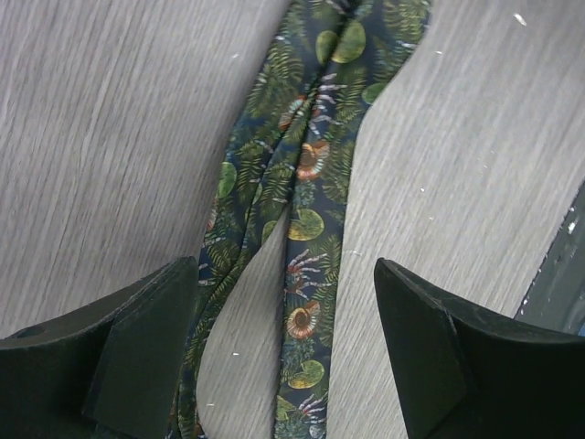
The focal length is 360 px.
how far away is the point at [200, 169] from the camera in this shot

Roughly 181 mm.

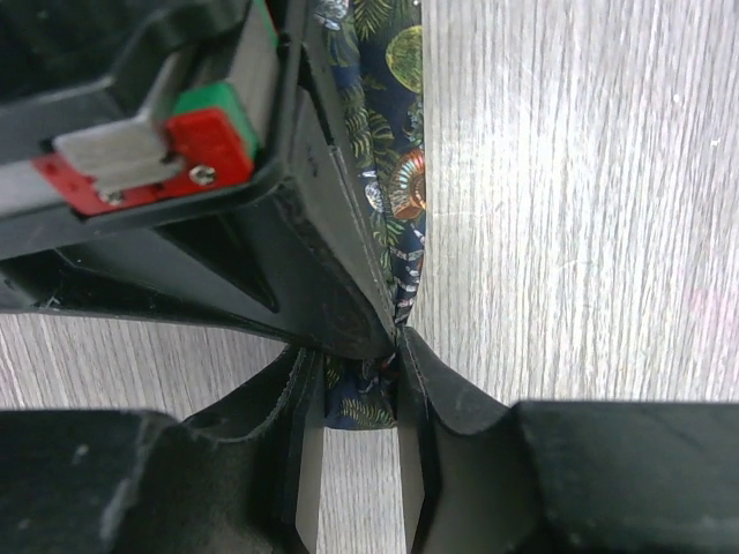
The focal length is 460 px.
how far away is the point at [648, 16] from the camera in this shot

Roughly 125 mm.

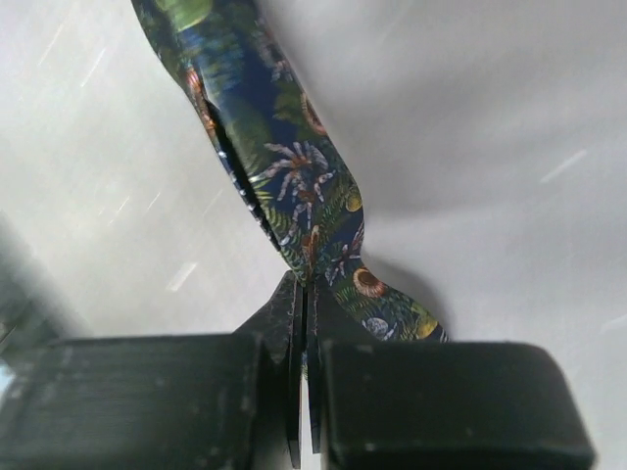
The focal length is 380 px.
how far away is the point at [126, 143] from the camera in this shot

Roughly 179 mm.

